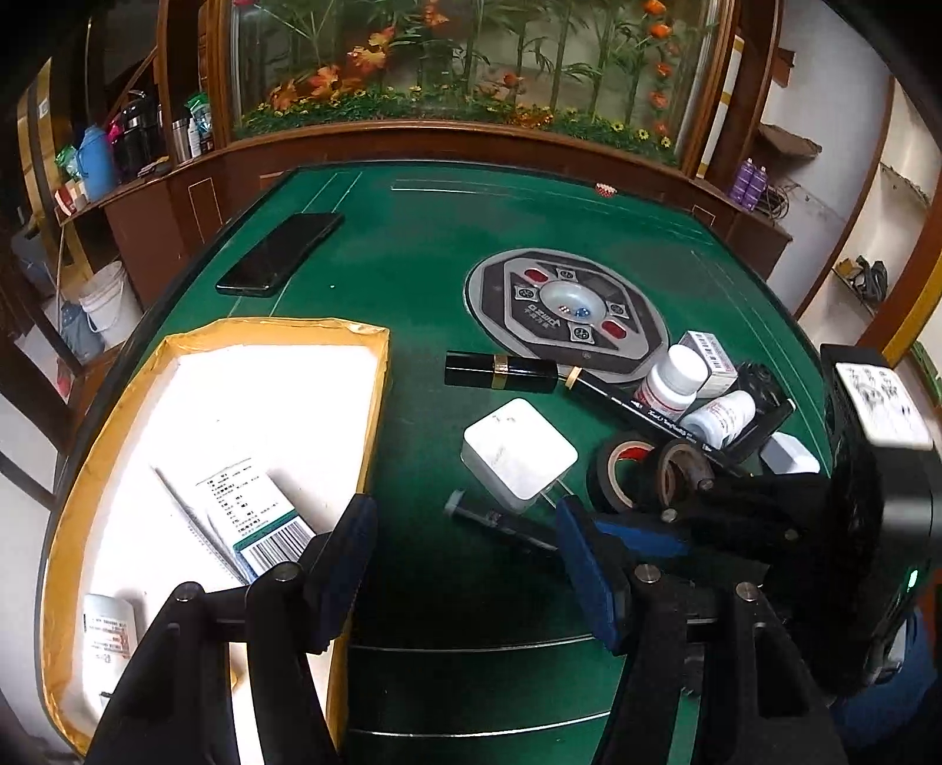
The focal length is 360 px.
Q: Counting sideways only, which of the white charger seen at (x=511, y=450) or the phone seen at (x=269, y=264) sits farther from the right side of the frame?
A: The phone.
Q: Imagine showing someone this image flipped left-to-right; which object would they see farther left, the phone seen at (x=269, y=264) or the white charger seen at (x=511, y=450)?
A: The white charger.
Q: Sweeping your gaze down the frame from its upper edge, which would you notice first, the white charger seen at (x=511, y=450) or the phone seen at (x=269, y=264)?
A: The phone.
